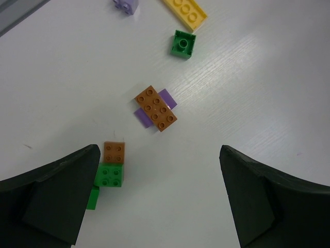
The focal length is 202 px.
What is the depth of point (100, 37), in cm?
30.4
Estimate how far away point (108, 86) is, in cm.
31.2
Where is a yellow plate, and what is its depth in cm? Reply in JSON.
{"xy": [186, 11], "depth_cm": 30.0}
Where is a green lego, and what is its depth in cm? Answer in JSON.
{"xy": [183, 43], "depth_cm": 30.3}
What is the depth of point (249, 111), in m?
0.333
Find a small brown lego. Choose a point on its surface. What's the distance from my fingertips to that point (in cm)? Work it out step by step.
Where the fingertips would meet: at (158, 148), depth ≈ 14.9 cm
Small brown lego: at (114, 152), depth ≈ 31.5 cm
Ahead = object depth − fingertip depth = 31.5 − 14.9 = 16.6 cm
Right of the fingertips ≈ -7.6 cm
Down from the fingertips ≈ 2.4 cm
Straight-line distance = √(ahead² + right² + down²) = √(16.6² + (-7.6)² + 2.4²) = 18.4 cm
